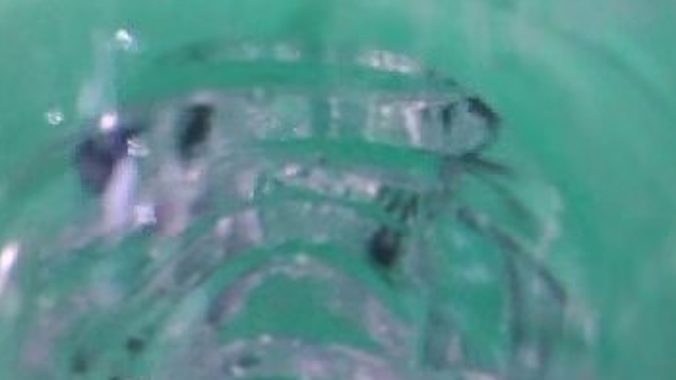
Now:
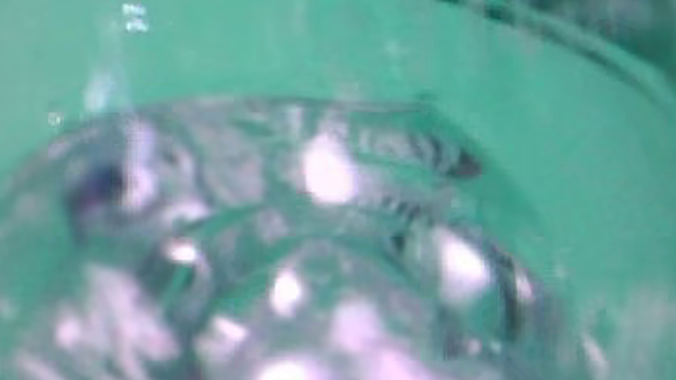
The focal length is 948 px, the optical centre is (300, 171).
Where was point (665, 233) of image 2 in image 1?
out of view
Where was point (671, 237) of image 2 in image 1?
out of view
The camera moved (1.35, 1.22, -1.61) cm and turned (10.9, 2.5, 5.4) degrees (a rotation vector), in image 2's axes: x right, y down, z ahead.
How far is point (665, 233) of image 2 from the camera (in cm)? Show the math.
Match in image 1: out of view, so can't triangulate
Depth ≈ 38.1 cm
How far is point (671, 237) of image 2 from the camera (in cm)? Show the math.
Match in image 1: out of view, so can't triangulate
Depth ≈ 38.2 cm
